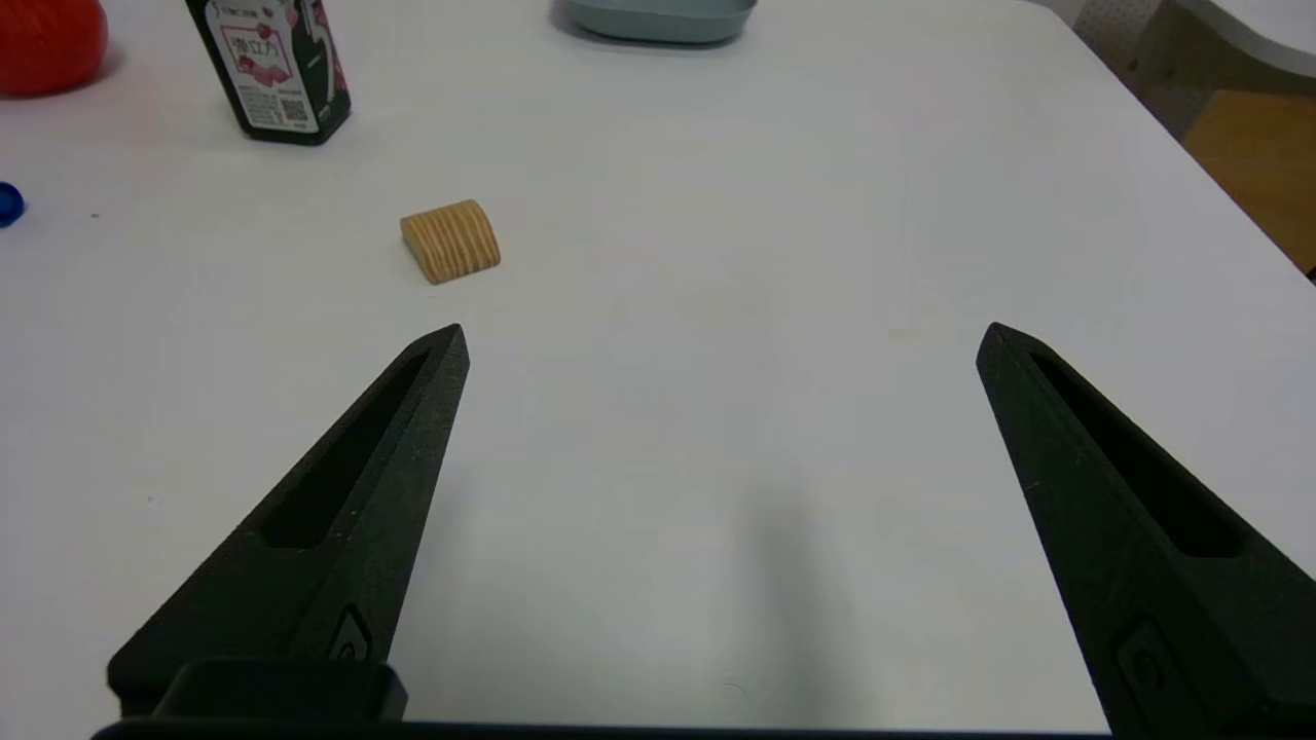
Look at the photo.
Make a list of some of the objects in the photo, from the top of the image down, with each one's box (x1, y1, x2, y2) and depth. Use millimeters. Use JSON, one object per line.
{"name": "small blue ball", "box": [0, 182, 25, 228], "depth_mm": 273}
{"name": "ridged wooden block", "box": [401, 199, 501, 285], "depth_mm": 265}

